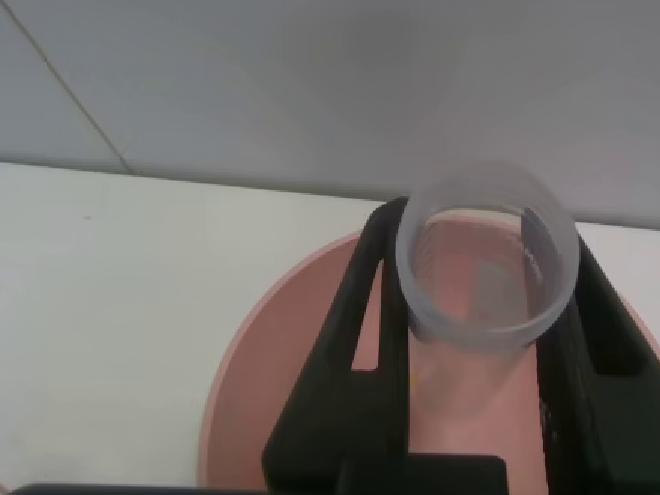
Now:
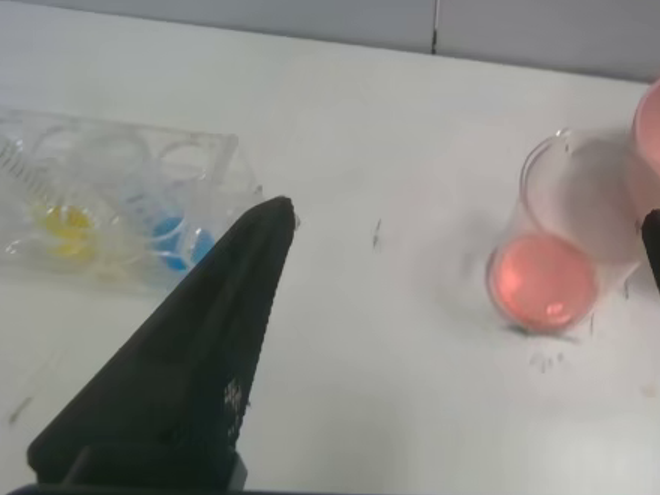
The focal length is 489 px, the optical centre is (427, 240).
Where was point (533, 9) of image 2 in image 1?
[219, 116]
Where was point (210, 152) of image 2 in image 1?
out of view
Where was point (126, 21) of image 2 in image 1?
out of view
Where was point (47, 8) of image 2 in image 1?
out of view
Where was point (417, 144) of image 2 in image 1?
[31, 333]
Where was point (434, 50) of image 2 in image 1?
[131, 169]
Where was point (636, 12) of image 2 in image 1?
[369, 117]
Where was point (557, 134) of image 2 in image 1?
hidden
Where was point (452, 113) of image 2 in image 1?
[112, 273]
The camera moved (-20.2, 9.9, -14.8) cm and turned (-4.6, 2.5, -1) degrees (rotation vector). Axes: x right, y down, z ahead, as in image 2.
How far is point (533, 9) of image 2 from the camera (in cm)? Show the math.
Same point in image 1: (219, 116)
Lens distortion: small
With the camera's turn undone = (219, 116) rotated by (4.6, -2.5, 1) degrees = (190, 66)
Parallax in x = 190 − 533 = -343 px
Pixels from centre = 190 − 427 = -237 px
Depth = (focal length × move right − pixels from centre × move ahead) ÷ parallax = (489 × (-20.2) − (-237) × (-14.8)) ÷ (-343) = (-9877.8 − 3507.6) ÷ (-343) = -13385.4 ÷ (-343) = 39.0 cm
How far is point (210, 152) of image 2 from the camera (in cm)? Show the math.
Same point in image 1: out of view, so can't triangulate
Depth ≈ 34.3 cm
